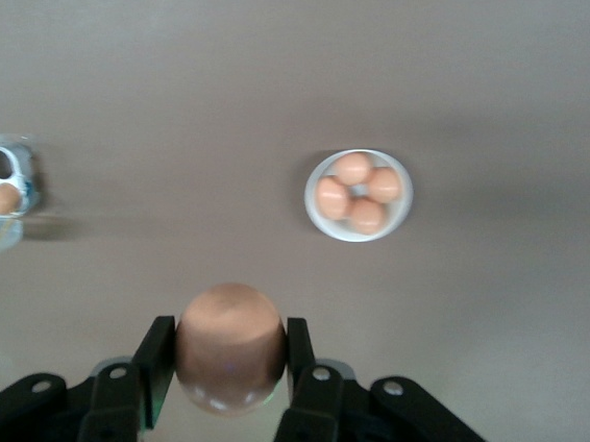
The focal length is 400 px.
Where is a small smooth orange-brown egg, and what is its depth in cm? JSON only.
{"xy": [230, 348], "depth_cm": 14.5}
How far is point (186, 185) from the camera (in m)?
0.550
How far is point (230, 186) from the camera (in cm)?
54.4
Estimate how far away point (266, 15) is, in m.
0.463
